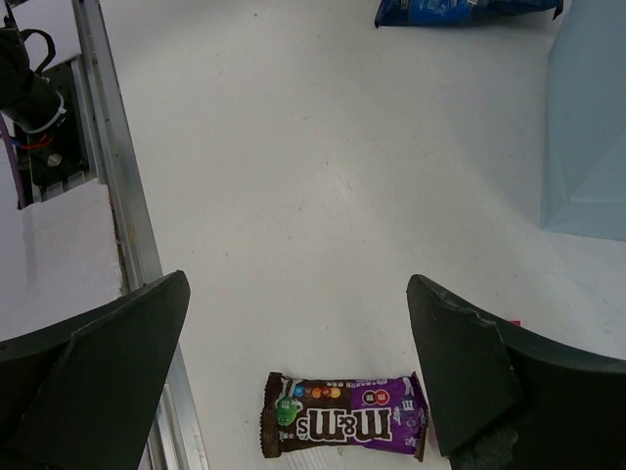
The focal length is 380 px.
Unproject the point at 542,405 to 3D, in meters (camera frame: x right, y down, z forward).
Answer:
(0.039, 0.028, 0.064)

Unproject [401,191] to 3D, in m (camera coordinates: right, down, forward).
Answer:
(0.086, -0.048, 0.373)

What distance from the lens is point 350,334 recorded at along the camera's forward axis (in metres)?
0.331

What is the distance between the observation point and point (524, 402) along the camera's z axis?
6.9 cm

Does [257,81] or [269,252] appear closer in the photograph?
[269,252]

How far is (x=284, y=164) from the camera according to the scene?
1.353 ft

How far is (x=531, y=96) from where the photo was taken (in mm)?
385

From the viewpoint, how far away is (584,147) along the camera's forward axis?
0.254 m

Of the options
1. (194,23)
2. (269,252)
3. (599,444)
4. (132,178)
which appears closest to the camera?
(599,444)

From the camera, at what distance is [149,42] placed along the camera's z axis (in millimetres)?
540

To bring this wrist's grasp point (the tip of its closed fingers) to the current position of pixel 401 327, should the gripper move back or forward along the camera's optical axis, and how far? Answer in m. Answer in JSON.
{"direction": "forward", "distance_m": 0.175}

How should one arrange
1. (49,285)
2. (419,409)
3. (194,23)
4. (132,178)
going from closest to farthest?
1. (419,409)
2. (49,285)
3. (132,178)
4. (194,23)

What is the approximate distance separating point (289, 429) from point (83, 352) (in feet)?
0.779

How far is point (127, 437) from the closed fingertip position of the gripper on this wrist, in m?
0.074

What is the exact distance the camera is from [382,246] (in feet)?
1.167

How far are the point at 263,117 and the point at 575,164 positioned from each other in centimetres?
31.4

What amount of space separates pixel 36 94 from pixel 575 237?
0.594m

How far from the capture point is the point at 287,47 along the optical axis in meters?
0.481

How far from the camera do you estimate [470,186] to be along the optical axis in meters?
0.361

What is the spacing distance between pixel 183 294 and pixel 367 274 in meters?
0.224

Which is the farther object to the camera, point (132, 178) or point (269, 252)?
point (132, 178)

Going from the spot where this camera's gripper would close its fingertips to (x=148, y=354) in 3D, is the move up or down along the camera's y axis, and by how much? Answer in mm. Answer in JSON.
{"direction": "down", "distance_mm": 18}

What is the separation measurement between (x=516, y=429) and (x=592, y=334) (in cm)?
28.8

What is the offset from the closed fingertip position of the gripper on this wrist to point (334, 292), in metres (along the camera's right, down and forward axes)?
(0.025, 0.030, 0.199)

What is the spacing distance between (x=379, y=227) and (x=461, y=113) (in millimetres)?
153

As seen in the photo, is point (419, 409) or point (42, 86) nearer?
point (419, 409)

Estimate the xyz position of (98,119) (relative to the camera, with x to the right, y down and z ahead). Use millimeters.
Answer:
(-285, -160, 502)
